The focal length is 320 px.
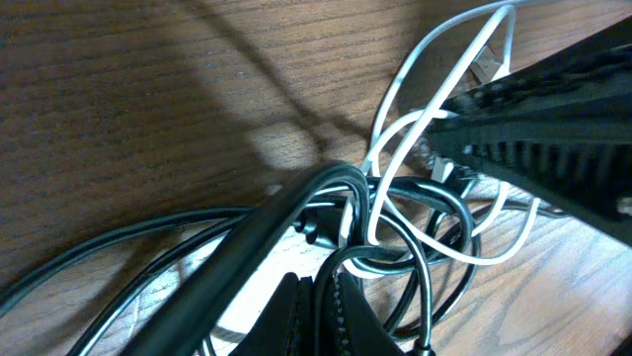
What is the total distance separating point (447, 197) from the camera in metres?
0.128

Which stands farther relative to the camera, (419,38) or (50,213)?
(419,38)

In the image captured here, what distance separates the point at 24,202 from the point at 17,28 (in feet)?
0.142

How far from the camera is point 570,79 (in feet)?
0.294

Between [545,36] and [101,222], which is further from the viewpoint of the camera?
[545,36]

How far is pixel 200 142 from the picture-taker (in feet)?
0.333

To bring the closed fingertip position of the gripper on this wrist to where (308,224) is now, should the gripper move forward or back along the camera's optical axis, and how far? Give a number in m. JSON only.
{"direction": "forward", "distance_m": 0.020}

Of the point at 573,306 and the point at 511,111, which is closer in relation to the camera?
the point at 511,111

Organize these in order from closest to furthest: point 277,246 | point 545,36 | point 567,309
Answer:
point 277,246
point 545,36
point 567,309

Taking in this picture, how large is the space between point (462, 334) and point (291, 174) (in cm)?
15.9

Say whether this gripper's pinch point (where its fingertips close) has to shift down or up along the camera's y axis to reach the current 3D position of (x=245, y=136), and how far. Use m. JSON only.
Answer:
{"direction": "up", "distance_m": 0.048}

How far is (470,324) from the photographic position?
19.8 cm

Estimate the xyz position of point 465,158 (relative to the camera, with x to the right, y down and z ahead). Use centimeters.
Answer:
(5.6, -0.7, 12.1)

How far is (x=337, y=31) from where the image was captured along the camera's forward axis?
0.115 metres

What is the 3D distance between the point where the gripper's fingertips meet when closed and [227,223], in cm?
3.7

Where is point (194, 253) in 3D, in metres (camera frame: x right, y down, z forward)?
(-0.042, 0.025, 0.108)

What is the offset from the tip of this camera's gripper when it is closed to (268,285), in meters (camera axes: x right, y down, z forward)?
(-0.019, 0.008, 0.029)

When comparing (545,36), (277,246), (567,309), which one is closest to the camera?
(277,246)

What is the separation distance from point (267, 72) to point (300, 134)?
24 mm

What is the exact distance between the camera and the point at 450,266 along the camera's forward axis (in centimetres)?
17.5

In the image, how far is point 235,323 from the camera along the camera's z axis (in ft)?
0.397

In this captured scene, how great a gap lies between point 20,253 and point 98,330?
0.031 meters

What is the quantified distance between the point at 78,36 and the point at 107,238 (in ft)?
0.182

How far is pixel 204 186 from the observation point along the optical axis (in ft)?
0.344

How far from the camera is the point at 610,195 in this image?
9.8 cm

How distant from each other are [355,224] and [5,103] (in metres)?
0.102

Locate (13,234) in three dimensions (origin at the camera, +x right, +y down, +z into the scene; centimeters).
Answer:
(-8.1, 1.5, 8.4)
